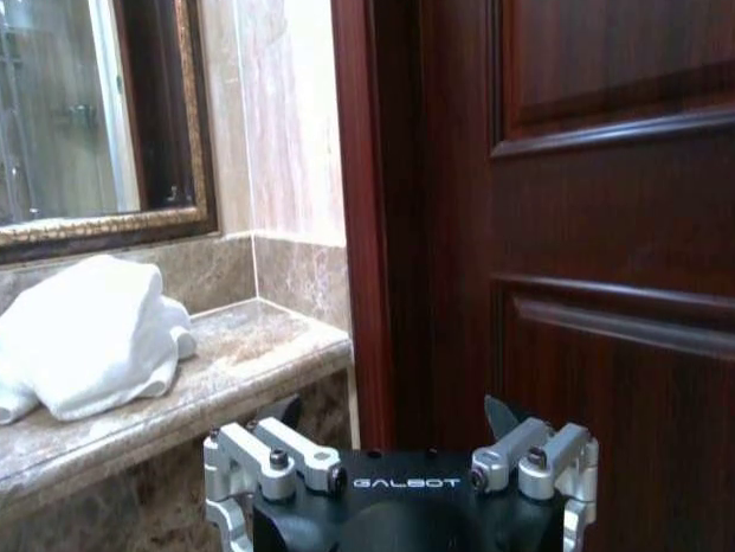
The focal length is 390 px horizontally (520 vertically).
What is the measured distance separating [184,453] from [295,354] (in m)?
0.178

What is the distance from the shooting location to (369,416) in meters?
0.634

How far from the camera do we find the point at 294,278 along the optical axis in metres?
0.761

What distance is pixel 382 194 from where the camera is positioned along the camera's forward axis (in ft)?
1.883

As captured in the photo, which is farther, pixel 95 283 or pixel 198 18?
pixel 198 18

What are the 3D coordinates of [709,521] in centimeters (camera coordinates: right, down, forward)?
(34.1, 18.4, 37.8)

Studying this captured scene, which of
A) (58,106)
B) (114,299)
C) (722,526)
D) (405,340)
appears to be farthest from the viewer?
(58,106)

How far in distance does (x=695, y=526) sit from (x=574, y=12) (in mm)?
425

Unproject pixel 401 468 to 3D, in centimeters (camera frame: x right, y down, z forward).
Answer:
(1.2, 4.8, 12.9)

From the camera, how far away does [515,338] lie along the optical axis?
0.522 metres

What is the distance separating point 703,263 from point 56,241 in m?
0.906

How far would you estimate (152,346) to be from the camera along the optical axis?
514 millimetres

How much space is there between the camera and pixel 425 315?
0.634m

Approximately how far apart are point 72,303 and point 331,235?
36.4 centimetres

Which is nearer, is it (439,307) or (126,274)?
(126,274)

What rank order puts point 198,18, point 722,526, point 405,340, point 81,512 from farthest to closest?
point 198,18, point 405,340, point 81,512, point 722,526

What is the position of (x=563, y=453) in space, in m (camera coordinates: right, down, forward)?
(0.068, 0.046, 0.131)

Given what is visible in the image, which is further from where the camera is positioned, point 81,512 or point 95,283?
point 95,283

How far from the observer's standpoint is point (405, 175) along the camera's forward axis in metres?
0.595

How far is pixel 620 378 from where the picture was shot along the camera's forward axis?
425 mm

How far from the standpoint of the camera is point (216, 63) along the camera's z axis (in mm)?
847

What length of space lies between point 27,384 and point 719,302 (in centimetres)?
75.9

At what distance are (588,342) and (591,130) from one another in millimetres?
181
